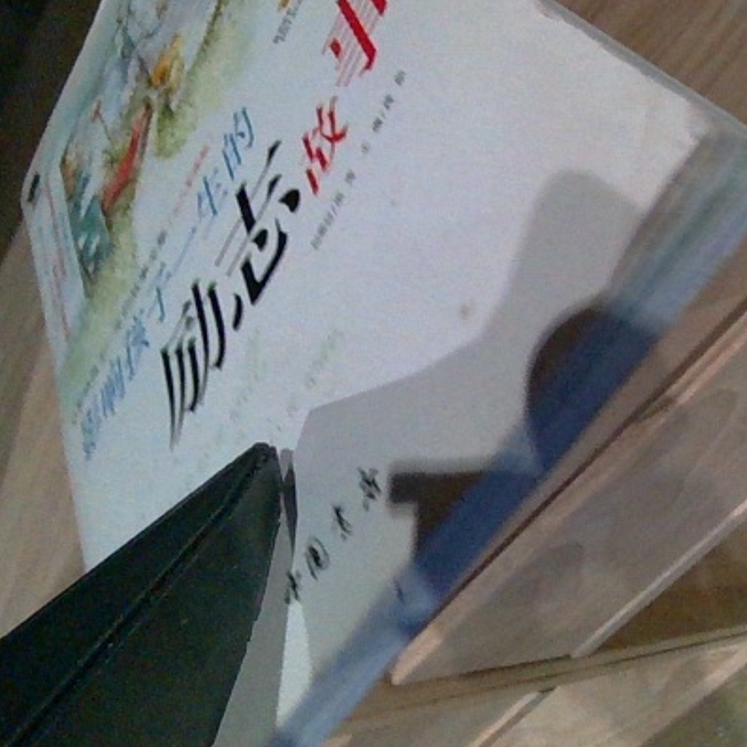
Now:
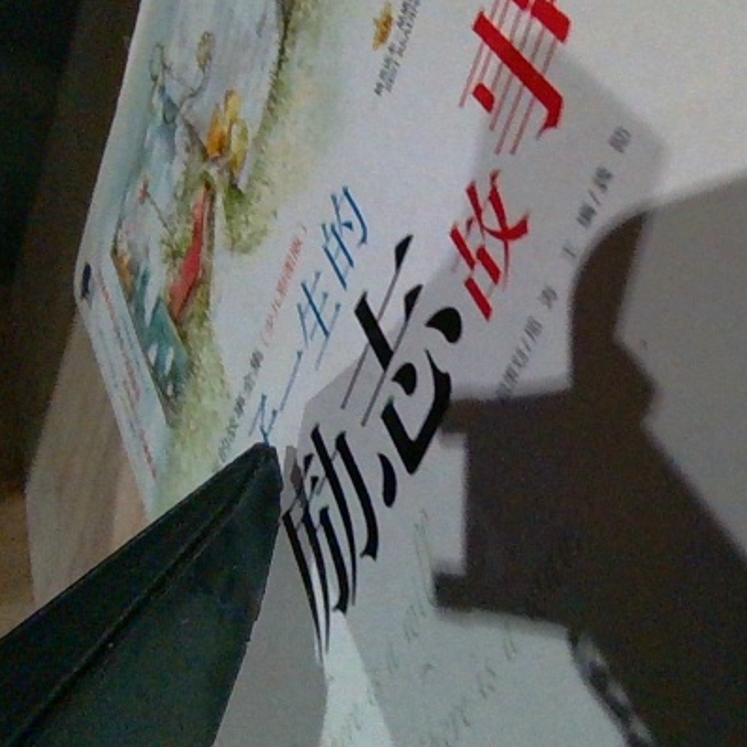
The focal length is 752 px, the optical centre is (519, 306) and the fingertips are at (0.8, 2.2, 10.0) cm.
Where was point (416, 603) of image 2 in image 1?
[241, 393]
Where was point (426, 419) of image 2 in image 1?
[268, 266]
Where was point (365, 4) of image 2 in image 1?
out of view
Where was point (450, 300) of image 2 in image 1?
[296, 183]
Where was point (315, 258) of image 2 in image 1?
[216, 159]
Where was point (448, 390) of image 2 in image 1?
[285, 244]
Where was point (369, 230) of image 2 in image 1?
[255, 138]
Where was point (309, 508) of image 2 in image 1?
[181, 341]
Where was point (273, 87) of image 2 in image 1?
[208, 34]
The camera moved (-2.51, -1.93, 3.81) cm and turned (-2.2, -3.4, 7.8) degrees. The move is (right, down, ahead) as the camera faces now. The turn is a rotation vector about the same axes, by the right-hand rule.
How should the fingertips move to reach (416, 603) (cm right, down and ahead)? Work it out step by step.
In image 1: (241, 393)
Lens distortion: small
Corrected for the turn = (241, 393) rotated by (2.2, 3.4, -7.8) degrees = (304, 396)
Shift in y = 396 − 603 = -207 px
Pixels from centre = 396 − 306 = 90 px
Depth = (focal length × move down − pixels from centre × move ahead) ÷ shift = (752 × (-1.93) − 90 × 3.81) ÷ (-207) = (-1451.36 − 342.9) ÷ (-207) = -1794.26 ÷ (-207) = 8.7 cm
Right of the camera = (x − centre x) × depth ÷ focal length = (416 − 519) × 8.7 ÷ 752 = -1.2 cm
Down from the camera = (y − centre y) × depth ÷ focal length = (603 − 306) × 8.7 ÷ 752 = 3.4 cm
Offset = (right, down, depth) − fingertips = (-1.2, 3.4, 8.7) − (0.8, 2.2, 10.0) = (-2.0, 1.2, -1.3) cm
Would closing now pinch that exact spot? yes
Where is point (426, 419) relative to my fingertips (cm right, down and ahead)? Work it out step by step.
In image 1: (268, 266)
Lens distortion: small
Corrected for the turn = (268, 266) rotated by (2.2, 3.4, -7.8) degrees = (311, 269)
Shift in y = 269 − 419 = -150 px
Pixels from centre = 269 − 306 = -37 px
Depth = (focal length × move down − pixels from centre × move ahead) ÷ shift = (752 × (-1.93) − (-37) × 3.81) ÷ (-150) = (-1451.36 − (-140.97)) ÷ (-150) = -1310.39 ÷ (-150) = 8.7 cm
Right of the camera = (x − centre x) × depth ÷ focal length = (426 − 519) × 8.7 ÷ 752 = -1.1 cm
Down from the camera = (y − centre y) × depth ÷ focal length = (419 − 306) × 8.7 ÷ 752 = 1.3 cm
Offset = (right, down, depth) − fingertips = (-1.1, 1.3, 8.7) − (0.8, 2.2, 10.0) = (-1.9, -0.9, -1.3) cm
Would closing now pinch that exact spot? maybe
